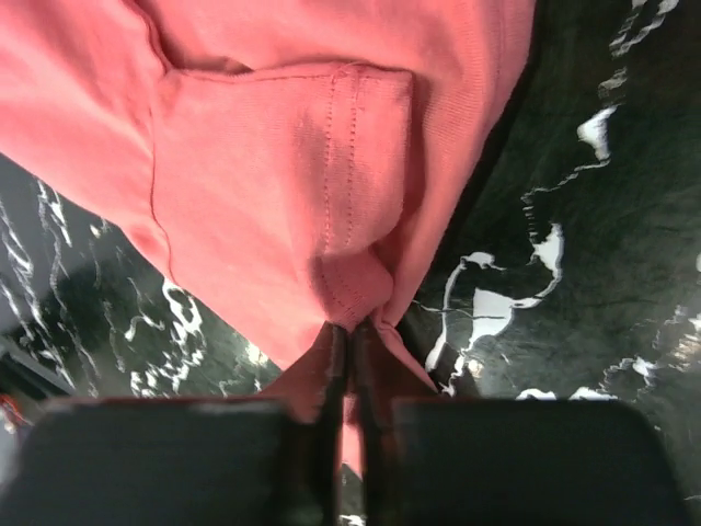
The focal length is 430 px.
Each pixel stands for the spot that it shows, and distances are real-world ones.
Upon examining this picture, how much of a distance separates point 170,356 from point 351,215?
192mm

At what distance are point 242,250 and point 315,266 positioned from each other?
45 mm

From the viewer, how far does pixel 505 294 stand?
0.13 metres

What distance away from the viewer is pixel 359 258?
0.13 meters

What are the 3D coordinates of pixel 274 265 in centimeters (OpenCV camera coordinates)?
(-2.8, -0.1, 15.1)

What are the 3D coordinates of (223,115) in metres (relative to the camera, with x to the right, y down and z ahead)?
(-0.040, -0.047, 0.132)

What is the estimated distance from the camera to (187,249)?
0.17m

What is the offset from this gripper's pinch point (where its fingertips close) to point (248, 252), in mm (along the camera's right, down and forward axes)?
(-37, -25, 6)

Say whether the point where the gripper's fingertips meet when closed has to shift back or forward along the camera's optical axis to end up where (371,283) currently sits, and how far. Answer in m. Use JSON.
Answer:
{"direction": "back", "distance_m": 0.019}

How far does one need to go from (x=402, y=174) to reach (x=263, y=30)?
60 mm

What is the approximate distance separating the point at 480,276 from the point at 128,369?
265mm

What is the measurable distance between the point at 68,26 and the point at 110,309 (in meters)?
0.17

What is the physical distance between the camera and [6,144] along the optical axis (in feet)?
0.58

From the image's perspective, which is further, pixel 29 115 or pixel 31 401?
pixel 31 401

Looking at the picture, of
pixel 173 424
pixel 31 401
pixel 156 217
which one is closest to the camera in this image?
pixel 173 424

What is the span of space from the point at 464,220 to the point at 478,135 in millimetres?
30

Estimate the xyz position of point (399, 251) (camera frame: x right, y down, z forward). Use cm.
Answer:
(1.4, -0.5, 13.1)

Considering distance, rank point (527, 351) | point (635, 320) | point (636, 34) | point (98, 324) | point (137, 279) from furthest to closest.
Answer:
point (98, 324)
point (137, 279)
point (527, 351)
point (635, 320)
point (636, 34)

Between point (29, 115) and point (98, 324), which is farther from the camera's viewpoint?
point (98, 324)

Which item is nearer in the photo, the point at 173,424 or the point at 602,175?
the point at 173,424

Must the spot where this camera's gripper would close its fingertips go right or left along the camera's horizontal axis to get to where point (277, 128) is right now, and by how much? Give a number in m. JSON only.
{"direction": "left", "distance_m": 0.020}

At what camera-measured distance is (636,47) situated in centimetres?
9.2

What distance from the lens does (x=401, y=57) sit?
0.349 ft

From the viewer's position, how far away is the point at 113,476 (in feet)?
0.10

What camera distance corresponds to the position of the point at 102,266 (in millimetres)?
246

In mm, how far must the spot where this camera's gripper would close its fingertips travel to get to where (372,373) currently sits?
57

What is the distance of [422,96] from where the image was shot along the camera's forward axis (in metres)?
0.11
